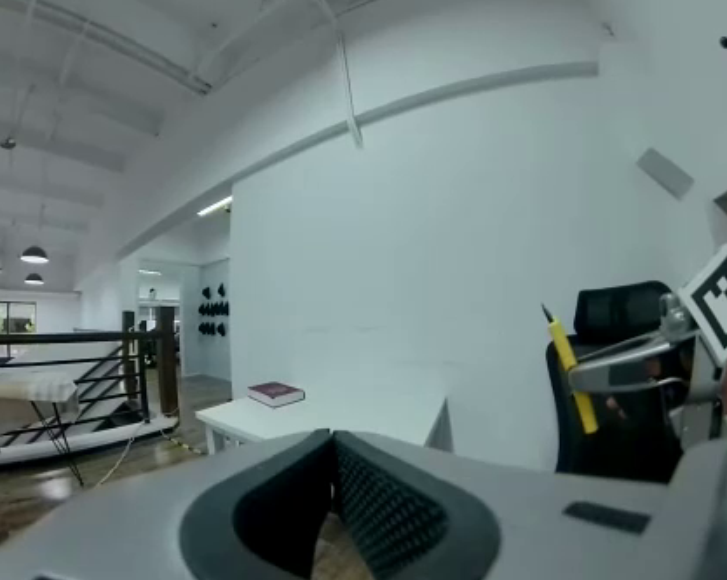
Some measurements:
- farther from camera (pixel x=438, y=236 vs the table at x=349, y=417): pixel x=438, y=236
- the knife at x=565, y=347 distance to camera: 235mm
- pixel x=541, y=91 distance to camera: 965mm
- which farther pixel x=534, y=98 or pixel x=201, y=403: pixel x=201, y=403
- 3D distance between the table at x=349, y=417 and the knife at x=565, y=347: 780mm
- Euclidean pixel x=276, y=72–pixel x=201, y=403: 3891mm
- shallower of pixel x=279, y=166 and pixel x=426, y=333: pixel x=426, y=333
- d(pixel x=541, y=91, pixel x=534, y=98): 59mm
